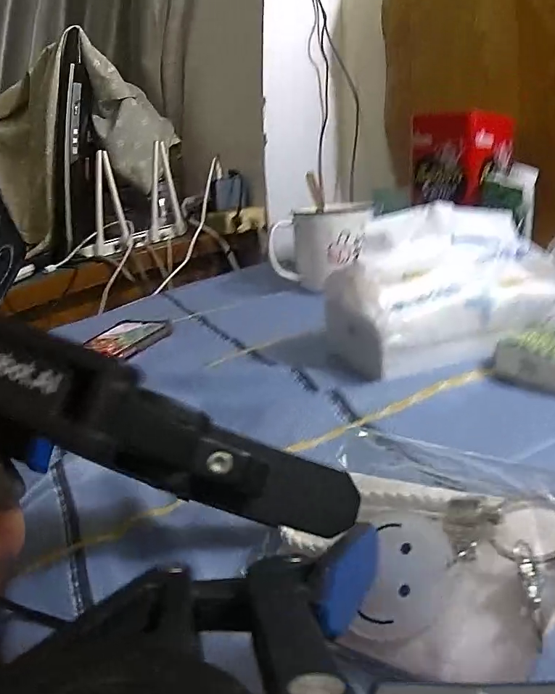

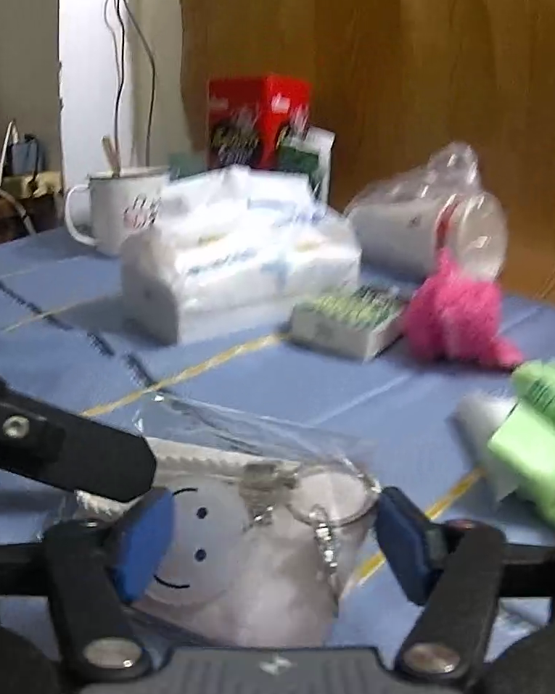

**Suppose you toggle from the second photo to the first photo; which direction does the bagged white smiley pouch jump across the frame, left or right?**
right

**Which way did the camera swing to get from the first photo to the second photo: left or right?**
right

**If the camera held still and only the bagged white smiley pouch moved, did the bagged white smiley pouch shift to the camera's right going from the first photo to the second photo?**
no

